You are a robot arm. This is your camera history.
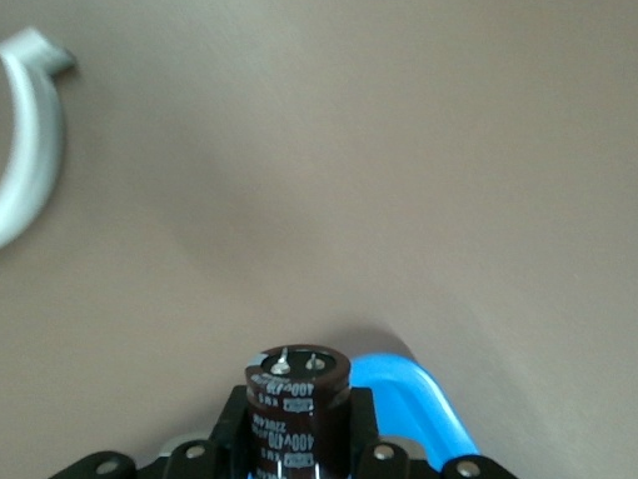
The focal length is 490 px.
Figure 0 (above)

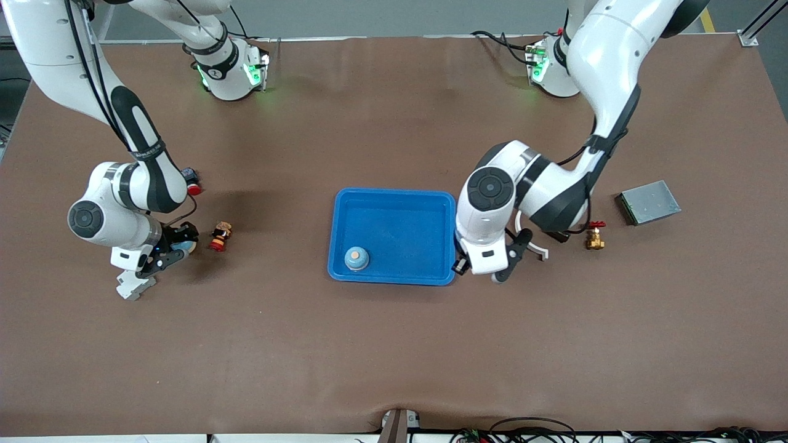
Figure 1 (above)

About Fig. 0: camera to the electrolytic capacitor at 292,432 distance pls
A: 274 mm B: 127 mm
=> B
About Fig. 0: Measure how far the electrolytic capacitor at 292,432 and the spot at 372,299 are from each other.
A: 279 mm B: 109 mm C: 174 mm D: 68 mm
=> C
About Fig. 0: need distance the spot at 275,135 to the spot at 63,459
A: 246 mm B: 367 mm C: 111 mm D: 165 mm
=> A
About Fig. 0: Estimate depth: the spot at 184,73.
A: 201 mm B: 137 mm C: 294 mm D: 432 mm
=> C
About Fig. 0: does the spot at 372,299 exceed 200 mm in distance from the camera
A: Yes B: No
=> A
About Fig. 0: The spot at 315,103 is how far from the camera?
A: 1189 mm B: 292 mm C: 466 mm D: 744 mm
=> B
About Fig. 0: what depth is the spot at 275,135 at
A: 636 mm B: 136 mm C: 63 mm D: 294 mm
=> D
